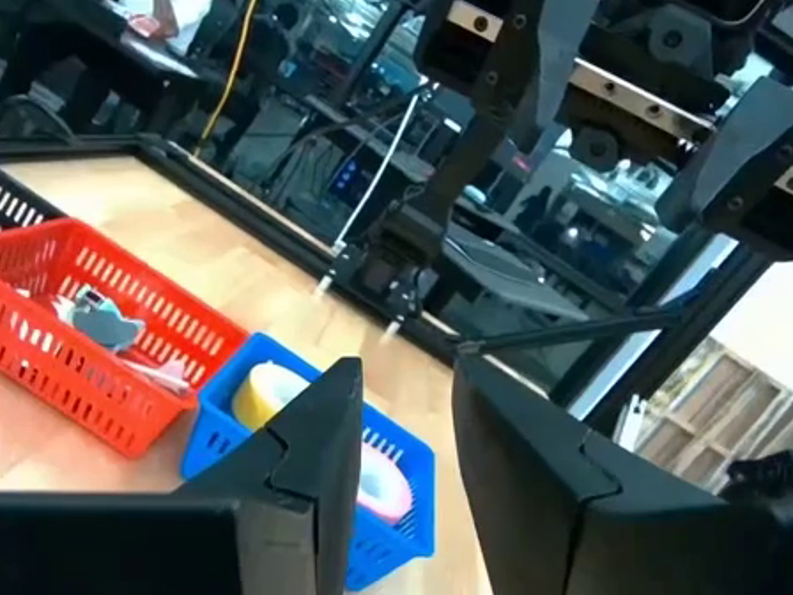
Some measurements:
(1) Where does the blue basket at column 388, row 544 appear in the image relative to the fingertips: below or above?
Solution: below
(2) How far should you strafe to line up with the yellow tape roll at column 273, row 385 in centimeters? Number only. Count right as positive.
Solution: -6.2
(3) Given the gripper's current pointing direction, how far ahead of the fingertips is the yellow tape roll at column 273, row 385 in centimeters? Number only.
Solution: 22.7
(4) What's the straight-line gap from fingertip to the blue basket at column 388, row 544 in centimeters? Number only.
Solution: 23.1
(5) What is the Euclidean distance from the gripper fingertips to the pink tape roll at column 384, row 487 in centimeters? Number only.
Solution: 25.8
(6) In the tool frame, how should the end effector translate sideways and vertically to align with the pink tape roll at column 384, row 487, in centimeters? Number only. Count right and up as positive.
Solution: (0.9, -17.9)
